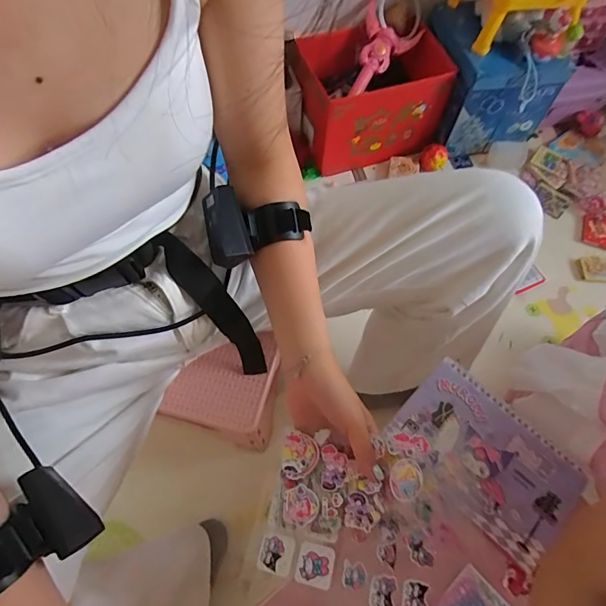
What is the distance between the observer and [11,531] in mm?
296

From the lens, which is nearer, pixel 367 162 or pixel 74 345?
pixel 74 345

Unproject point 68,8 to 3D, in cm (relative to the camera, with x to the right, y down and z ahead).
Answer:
(-10.2, -12.8, 18.2)

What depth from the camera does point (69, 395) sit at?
15.32 inches

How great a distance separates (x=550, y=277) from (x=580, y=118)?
507 mm

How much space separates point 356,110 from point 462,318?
0.554 metres

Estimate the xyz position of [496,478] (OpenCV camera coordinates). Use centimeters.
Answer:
(21.2, 19.3, 45.8)

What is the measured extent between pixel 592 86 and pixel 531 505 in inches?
44.52

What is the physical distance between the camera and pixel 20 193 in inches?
8.67

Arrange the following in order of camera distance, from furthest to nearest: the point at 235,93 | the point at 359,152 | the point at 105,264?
the point at 359,152 → the point at 105,264 → the point at 235,93

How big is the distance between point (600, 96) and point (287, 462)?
1250 mm

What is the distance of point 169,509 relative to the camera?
655 millimetres

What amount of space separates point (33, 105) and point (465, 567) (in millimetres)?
516

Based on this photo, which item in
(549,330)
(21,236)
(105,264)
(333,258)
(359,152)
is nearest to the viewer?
(21,236)

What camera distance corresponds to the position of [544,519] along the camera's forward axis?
0.439 meters

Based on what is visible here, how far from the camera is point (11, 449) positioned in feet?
1.229

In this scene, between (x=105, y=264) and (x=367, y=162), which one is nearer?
(x=105, y=264)

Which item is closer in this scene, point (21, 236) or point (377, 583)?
point (21, 236)

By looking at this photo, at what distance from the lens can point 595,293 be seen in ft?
2.901

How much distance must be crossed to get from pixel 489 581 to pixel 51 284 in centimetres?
49.0

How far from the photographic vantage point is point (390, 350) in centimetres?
60.8

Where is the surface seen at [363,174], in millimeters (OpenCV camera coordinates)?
(145, -306, 996)

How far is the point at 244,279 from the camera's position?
470 mm
